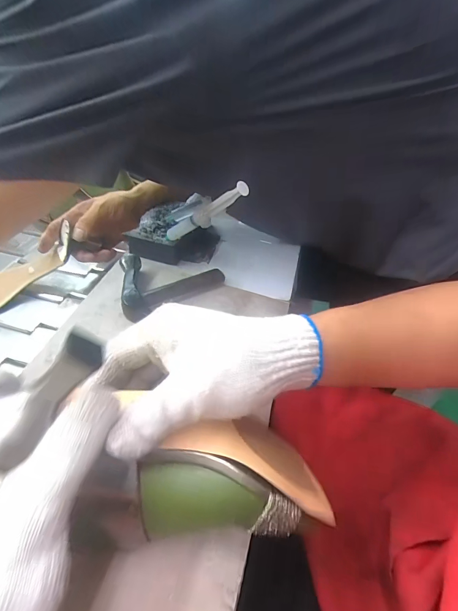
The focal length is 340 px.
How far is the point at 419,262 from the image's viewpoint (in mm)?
469

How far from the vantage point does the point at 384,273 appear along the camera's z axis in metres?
0.51

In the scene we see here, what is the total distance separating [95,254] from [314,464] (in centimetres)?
41.4

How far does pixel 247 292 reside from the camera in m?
0.45

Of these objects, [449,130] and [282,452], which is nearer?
[282,452]

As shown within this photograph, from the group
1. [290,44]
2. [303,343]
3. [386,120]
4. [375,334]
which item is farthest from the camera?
[386,120]

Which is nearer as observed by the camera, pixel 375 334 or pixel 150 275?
pixel 375 334

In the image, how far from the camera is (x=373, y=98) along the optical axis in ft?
1.10

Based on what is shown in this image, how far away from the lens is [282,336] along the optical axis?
24.1cm

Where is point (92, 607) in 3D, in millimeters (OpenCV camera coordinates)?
(-87, 191, 216)

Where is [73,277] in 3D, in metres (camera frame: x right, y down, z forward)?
(-0.250, -0.046, 0.549)

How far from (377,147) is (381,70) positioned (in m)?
0.08

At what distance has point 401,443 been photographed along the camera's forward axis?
0.45 metres

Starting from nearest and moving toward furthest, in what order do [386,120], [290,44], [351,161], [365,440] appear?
[290,44] → [386,120] → [351,161] → [365,440]

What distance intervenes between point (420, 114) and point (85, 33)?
0.33 metres

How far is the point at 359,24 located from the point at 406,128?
0.394ft

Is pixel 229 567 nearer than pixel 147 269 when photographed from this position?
Yes

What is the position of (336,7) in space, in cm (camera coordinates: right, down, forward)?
(9.1, -25.4, 29.1)

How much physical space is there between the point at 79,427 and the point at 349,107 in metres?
0.36

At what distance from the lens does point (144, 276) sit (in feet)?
1.53

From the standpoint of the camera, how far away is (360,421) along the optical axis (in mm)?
474

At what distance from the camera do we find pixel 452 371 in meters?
0.28

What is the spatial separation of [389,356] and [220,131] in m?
0.25
